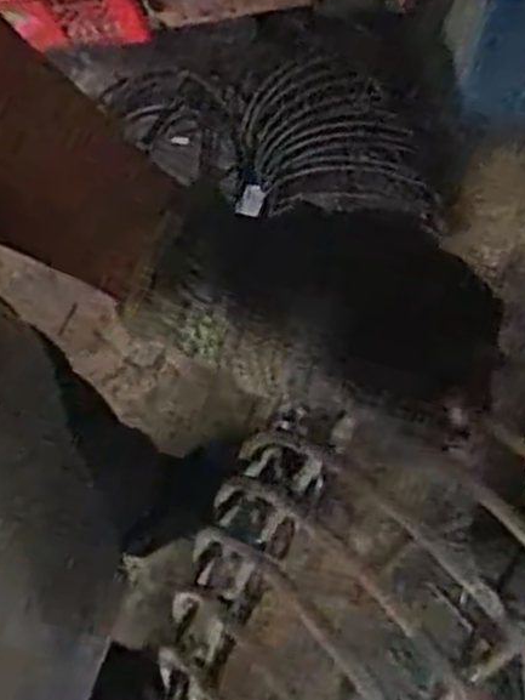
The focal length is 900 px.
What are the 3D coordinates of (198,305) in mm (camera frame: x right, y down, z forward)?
(-23, -17, 332)

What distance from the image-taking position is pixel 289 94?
1145mm

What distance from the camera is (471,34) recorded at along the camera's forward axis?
1073 millimetres

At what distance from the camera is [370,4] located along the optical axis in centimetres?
115.8

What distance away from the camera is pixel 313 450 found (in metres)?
0.321

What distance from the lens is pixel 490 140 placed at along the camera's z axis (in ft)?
4.023

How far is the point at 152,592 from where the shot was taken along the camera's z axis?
47.15 inches

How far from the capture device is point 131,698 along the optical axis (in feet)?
3.352

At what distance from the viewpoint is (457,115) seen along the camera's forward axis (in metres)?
1.179

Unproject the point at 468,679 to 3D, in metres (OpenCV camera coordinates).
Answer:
(0.059, 0.092, 0.266)

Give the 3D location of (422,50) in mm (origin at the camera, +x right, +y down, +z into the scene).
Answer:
(208, -391, 1128)

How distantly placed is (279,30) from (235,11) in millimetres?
66

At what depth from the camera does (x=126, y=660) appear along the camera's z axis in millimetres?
1036
